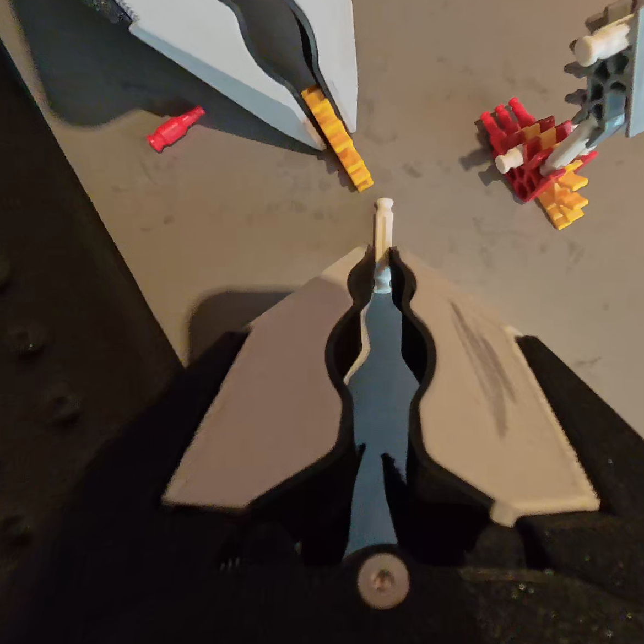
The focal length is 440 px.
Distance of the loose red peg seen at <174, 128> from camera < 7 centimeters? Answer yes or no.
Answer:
no
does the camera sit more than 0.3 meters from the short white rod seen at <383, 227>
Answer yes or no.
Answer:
no
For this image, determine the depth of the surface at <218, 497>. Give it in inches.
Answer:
2.7 inches
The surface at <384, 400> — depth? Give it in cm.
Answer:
14.9 centimeters
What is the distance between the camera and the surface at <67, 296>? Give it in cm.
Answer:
14.1 centimeters
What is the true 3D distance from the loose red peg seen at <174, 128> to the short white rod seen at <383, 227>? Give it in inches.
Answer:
3.2 inches
